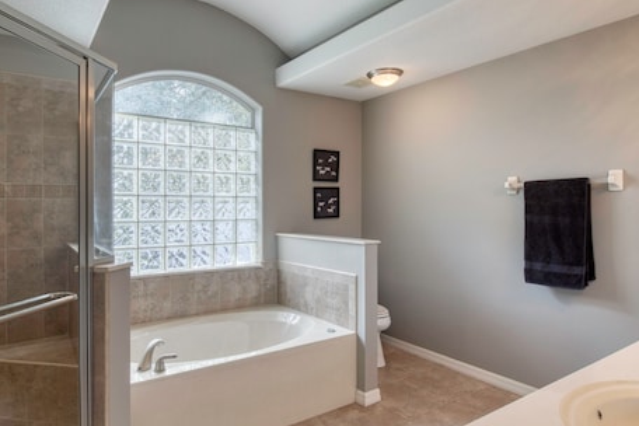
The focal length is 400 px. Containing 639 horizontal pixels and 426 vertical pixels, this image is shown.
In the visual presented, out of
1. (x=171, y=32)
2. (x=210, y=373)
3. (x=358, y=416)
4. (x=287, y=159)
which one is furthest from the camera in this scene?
(x=287, y=159)

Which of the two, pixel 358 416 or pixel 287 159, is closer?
pixel 358 416

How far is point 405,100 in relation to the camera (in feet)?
11.9

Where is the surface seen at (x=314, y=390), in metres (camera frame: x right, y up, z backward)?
(-0.04, -1.12, -2.54)

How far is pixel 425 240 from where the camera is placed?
3473mm

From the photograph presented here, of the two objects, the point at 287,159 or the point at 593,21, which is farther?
the point at 287,159

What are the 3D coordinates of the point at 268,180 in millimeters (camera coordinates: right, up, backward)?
(-456, 291, -3494)

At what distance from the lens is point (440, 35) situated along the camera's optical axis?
2.51 meters

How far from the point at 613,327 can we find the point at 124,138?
135 inches

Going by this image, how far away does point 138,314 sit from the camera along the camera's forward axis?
2.89 meters

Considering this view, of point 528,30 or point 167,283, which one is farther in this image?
point 167,283

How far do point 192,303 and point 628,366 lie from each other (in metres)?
2.72

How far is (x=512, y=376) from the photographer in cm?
292

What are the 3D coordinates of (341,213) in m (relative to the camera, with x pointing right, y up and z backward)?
(0.21, 0.00, -3.96)

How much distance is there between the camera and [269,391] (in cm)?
235

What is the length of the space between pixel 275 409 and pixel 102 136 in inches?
71.1

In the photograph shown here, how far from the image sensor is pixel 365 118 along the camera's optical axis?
404 centimetres

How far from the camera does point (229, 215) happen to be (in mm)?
3412

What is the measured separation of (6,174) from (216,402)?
62.9 inches

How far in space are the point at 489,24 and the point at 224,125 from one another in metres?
2.09

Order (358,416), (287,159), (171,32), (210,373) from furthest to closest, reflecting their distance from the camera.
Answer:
(287,159)
(171,32)
(358,416)
(210,373)

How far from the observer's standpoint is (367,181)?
4.03 meters

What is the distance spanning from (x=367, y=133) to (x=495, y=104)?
1.32 meters
